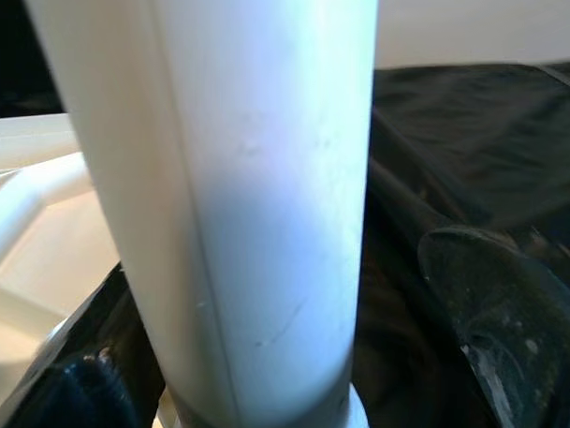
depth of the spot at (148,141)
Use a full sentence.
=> The camera is separated from the spot at (148,141) by 0.047 m.
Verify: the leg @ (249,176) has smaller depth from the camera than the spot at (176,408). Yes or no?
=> Yes
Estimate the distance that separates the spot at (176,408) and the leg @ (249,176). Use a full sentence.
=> The distance of the spot at (176,408) from the leg @ (249,176) is about 0.048 m.
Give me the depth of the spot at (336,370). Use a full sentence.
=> The distance from the camera to the spot at (336,370) comes out to 0.065 m.
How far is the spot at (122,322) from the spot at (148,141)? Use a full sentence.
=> distance from the spot at (122,322) to the spot at (148,141) is roughly 0.033 m
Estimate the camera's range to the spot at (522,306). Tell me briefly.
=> The depth of the spot at (522,306) is 0.065 m.
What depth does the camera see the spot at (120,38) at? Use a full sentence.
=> The camera is separated from the spot at (120,38) by 0.042 m.
